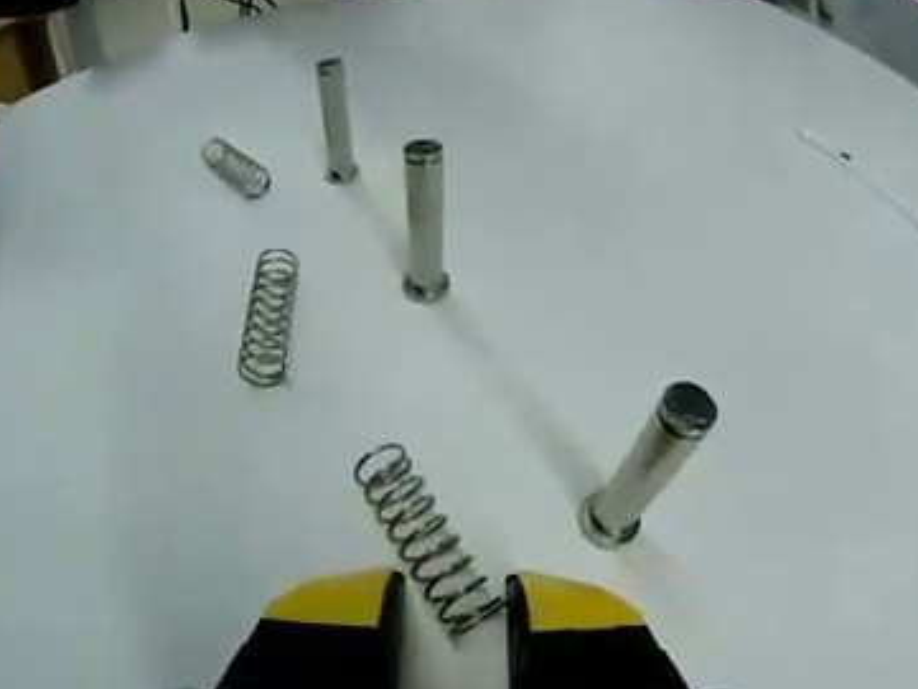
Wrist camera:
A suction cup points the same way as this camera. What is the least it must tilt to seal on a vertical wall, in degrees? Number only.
50
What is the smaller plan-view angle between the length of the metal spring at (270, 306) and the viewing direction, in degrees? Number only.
9
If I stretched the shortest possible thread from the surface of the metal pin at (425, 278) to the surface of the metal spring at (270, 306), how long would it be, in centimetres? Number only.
4
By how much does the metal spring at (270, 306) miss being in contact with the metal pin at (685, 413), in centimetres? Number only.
10
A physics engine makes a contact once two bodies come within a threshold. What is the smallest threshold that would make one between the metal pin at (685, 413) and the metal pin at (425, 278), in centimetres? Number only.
9
